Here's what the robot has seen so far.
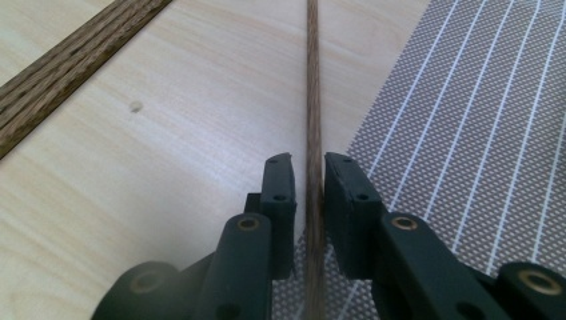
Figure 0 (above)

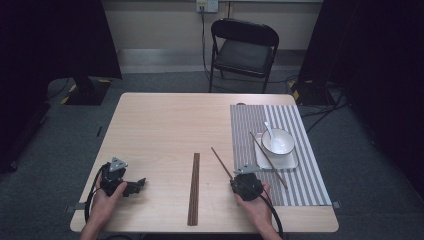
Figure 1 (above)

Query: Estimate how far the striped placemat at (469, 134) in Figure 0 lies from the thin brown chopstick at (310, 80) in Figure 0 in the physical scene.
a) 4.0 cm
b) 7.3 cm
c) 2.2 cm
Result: b) 7.3 cm
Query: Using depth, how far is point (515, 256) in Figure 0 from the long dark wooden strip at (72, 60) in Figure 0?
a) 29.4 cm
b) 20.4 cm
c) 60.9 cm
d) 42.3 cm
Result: b) 20.4 cm
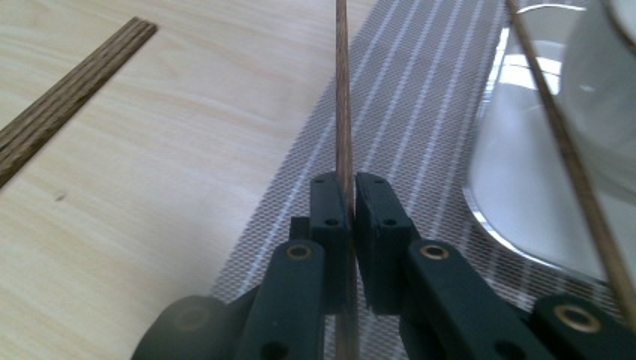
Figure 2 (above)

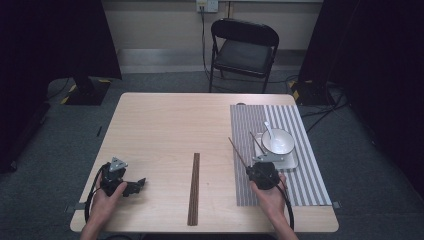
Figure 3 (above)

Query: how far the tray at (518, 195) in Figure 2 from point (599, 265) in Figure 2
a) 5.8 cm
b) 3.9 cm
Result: b) 3.9 cm
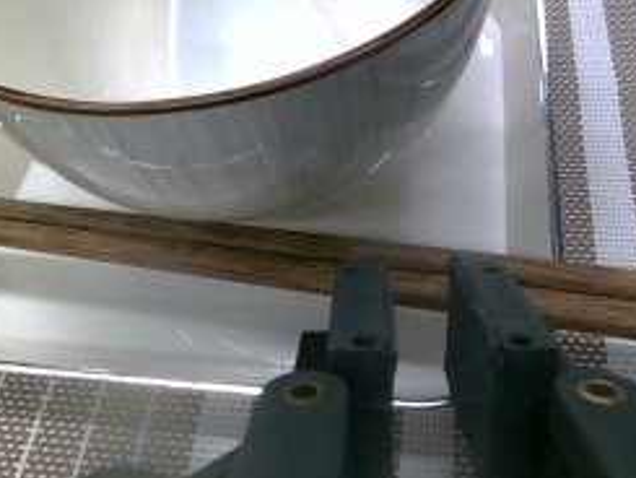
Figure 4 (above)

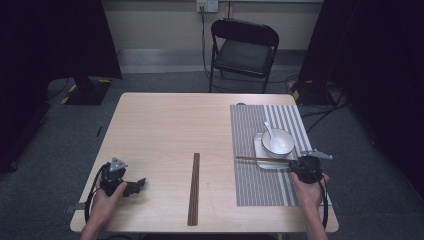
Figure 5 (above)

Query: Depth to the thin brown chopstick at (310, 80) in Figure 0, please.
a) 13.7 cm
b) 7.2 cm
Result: a) 13.7 cm
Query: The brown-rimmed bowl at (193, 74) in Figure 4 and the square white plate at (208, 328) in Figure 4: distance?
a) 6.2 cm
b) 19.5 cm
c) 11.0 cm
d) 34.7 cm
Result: a) 6.2 cm
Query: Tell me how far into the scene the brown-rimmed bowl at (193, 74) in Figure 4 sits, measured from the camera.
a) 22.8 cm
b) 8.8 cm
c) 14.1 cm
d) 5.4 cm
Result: c) 14.1 cm
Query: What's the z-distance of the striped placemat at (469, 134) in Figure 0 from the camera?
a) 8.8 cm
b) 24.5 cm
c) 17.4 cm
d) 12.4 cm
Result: d) 12.4 cm
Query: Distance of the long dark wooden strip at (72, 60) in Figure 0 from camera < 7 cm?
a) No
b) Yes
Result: a) No
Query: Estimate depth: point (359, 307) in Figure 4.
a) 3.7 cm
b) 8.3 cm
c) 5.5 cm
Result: b) 8.3 cm
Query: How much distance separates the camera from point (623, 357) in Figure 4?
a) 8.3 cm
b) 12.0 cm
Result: b) 12.0 cm
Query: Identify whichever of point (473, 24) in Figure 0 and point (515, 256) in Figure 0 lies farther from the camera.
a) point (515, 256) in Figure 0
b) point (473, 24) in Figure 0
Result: b) point (473, 24) in Figure 0
